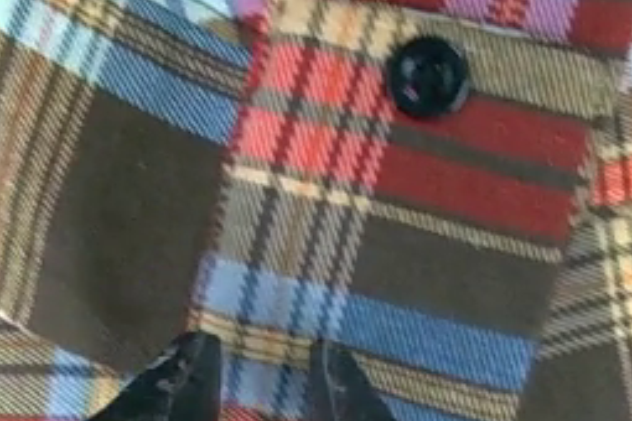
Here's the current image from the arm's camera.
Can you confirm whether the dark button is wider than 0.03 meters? no
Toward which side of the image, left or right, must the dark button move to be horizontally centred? left
